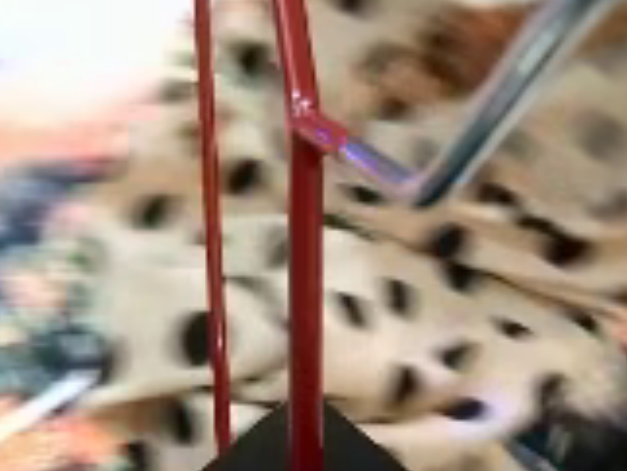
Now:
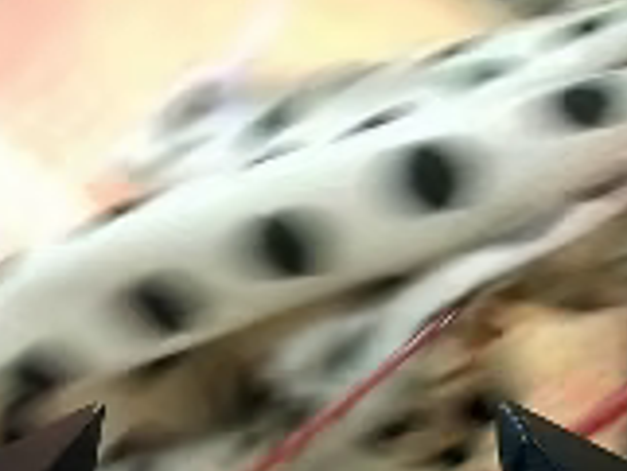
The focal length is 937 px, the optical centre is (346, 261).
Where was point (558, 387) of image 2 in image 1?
out of view
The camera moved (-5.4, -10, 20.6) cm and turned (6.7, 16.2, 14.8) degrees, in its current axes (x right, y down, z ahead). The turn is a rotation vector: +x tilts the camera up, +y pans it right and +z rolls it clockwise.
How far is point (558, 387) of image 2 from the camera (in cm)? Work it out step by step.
Same point in image 1: out of view, so can't triangulate
Estimated depth ≈ 56.9 cm
